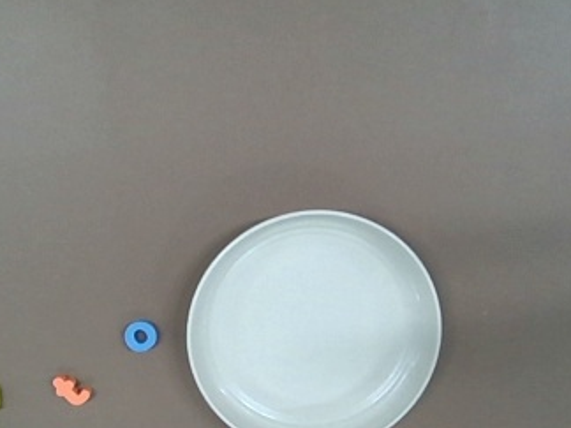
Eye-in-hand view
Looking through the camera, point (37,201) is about 51cm away.
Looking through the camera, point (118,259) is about 53cm away.
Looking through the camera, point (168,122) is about 52cm away.
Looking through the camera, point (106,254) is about 52cm away.
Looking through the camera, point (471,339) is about 56cm away.
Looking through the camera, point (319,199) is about 53cm away.
